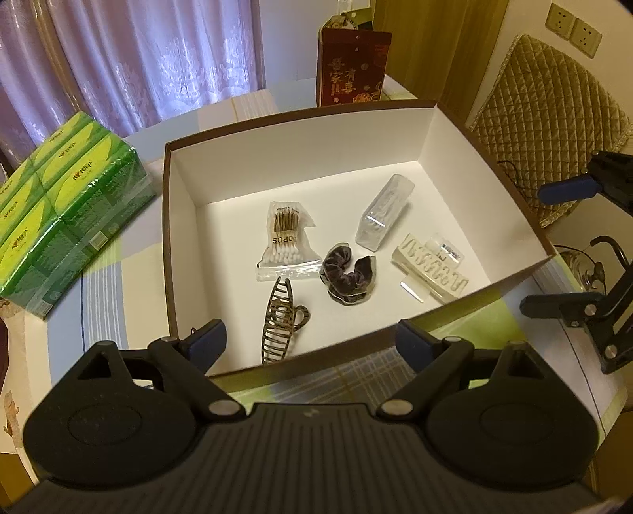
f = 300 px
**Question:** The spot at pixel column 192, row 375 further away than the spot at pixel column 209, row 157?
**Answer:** No

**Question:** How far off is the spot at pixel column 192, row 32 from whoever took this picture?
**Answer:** The spot at pixel column 192, row 32 is at a depth of 93.0 cm.

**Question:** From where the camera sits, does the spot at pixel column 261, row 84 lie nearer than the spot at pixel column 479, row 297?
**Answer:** No

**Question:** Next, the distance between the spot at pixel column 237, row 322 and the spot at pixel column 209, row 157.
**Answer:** Going straight from the spot at pixel column 237, row 322 to the spot at pixel column 209, row 157 covers 18.5 cm.

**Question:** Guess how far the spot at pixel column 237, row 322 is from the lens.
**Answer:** By my estimate, the spot at pixel column 237, row 322 is 30.1 cm from the camera.

